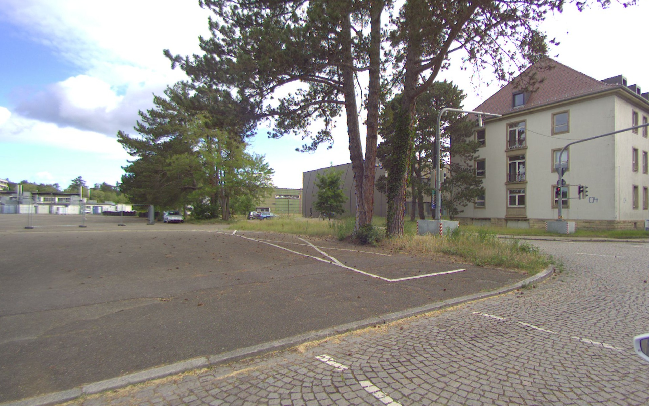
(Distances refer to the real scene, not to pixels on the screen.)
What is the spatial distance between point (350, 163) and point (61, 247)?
10356 millimetres

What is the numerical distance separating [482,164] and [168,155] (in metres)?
39.8

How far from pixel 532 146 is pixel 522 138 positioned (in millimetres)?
1417

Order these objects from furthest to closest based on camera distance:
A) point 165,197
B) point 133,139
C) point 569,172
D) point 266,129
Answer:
point 165,197, point 133,139, point 569,172, point 266,129

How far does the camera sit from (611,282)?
7.13 meters

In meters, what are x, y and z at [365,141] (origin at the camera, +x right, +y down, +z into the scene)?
(1.59, -2.54, 13.76)

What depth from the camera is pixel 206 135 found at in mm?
45921

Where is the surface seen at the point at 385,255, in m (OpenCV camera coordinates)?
(1.74, 1.43, 9.99)

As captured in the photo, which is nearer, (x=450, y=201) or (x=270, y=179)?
(x=450, y=201)

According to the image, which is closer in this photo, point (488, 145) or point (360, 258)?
point (360, 258)

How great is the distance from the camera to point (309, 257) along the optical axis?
9.25 m

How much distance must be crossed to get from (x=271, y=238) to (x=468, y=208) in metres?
33.6

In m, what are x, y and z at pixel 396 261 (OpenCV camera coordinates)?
(1.89, 1.45, 9.00)

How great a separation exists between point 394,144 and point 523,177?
27881 mm

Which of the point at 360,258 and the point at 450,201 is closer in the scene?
the point at 360,258

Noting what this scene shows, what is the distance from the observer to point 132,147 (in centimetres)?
4183

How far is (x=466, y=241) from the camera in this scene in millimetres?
11086

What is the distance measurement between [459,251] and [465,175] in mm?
26697

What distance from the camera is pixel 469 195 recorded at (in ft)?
117

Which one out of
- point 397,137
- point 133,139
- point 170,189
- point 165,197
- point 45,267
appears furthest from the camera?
point 165,197

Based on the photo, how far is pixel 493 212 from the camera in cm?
3792

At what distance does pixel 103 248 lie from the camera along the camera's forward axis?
9604 millimetres

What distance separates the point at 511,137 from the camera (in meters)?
38.3
